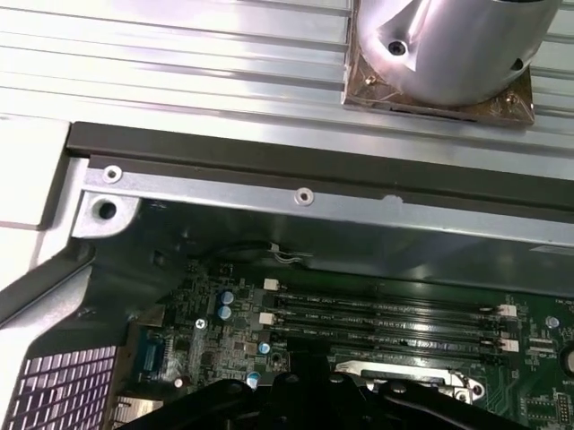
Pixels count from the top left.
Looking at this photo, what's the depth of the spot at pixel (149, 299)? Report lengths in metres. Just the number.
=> 0.166
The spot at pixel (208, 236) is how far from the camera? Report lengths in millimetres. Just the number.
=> 178
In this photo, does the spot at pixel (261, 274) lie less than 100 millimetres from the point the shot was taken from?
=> No
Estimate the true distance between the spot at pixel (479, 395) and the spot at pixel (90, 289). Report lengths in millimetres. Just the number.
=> 231
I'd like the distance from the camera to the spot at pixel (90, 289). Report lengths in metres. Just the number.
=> 0.102
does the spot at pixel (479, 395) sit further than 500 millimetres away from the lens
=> No
